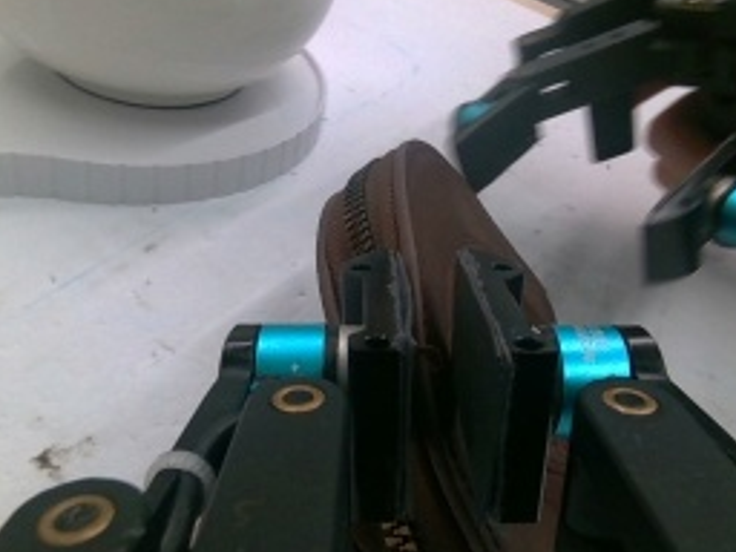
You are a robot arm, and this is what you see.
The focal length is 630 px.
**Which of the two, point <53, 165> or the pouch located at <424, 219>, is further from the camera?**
Probably point <53, 165>.

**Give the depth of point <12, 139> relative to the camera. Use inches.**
The camera is 7.7 inches from point <12, 139>.

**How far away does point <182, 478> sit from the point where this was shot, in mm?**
Roughly 66 millimetres from the viewpoint.

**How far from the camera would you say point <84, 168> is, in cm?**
I'd say 19.8 centimetres.

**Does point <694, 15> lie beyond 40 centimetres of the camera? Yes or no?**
No

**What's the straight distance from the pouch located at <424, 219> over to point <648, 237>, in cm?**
It's about 5.9 centimetres.

